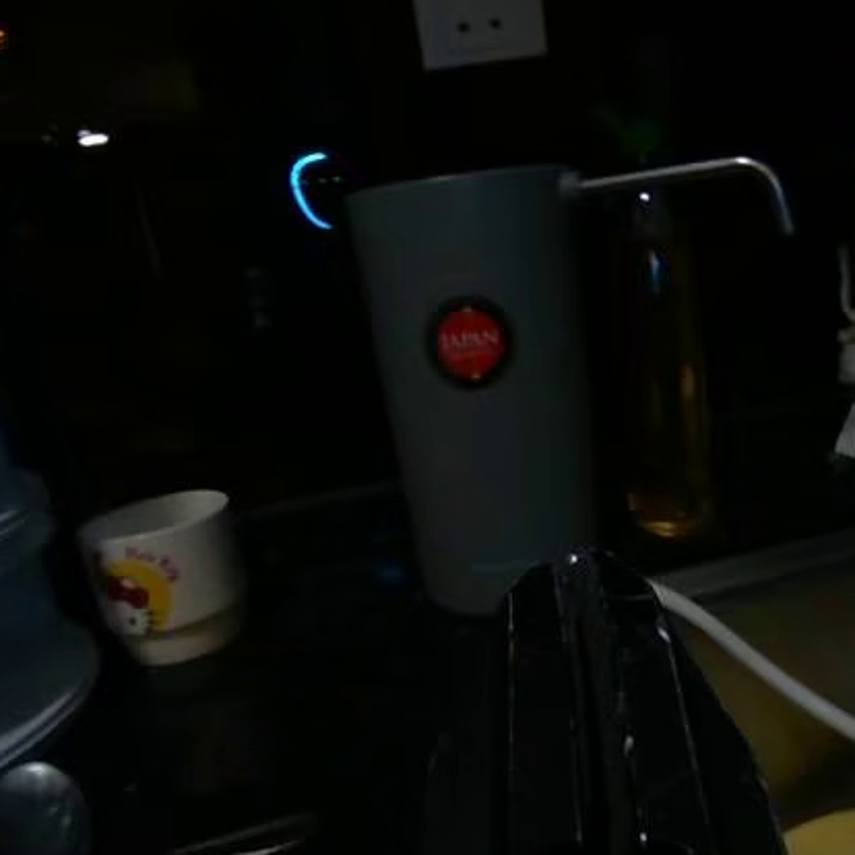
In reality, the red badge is 3.7 cm wide.
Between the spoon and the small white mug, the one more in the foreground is the spoon.
